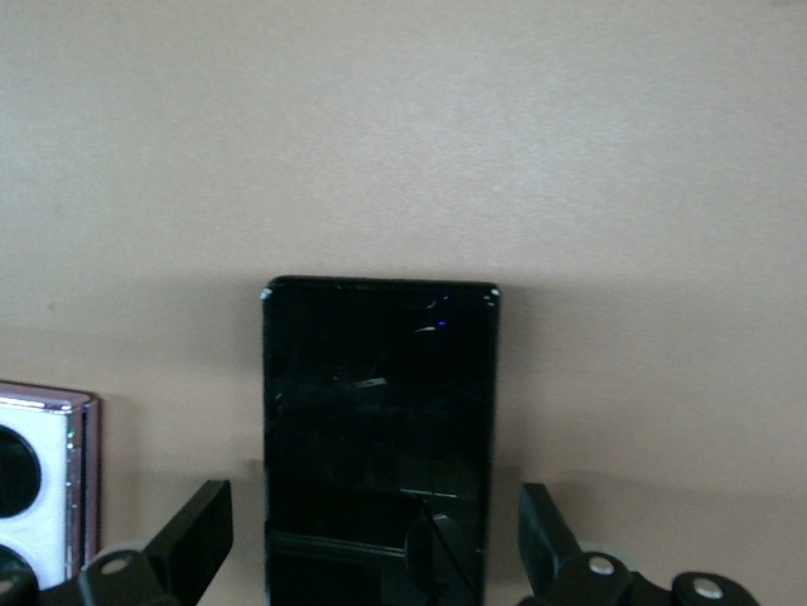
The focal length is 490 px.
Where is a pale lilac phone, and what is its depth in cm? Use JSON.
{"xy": [44, 480], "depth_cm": 15.4}
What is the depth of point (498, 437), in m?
0.157
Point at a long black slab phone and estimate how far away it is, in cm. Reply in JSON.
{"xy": [378, 436], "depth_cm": 14.6}
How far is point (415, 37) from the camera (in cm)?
14.2
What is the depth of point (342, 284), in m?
0.143
